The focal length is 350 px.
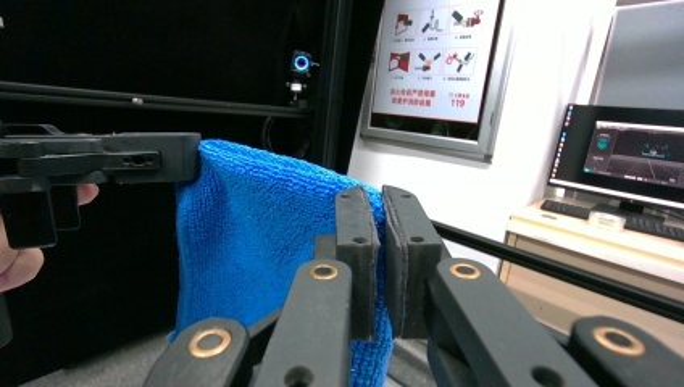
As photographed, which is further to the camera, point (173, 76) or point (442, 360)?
point (173, 76)

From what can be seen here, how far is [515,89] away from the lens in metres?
1.232

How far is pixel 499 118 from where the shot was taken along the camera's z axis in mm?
1239

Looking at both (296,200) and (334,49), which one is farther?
(334,49)

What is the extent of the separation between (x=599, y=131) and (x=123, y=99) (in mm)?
1707

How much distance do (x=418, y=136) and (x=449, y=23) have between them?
439 millimetres

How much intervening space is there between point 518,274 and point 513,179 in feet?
1.192

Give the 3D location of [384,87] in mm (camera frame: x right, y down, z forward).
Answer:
(193, -469, 1560)

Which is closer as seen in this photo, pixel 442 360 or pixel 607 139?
pixel 442 360

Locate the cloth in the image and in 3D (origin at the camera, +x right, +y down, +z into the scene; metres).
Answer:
(250, 234), at (-0.041, 0.019, 0.160)

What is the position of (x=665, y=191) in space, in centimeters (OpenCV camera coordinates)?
(118.9, -0.7, 127.8)

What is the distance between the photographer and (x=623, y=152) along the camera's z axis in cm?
134.9

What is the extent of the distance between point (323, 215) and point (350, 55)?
141.3cm

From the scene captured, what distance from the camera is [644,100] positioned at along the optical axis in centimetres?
149.2

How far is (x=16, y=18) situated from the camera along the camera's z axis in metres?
0.830

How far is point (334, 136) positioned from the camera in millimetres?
1444

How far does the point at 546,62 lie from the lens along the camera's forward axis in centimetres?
126.1

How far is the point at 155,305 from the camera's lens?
136.3 cm
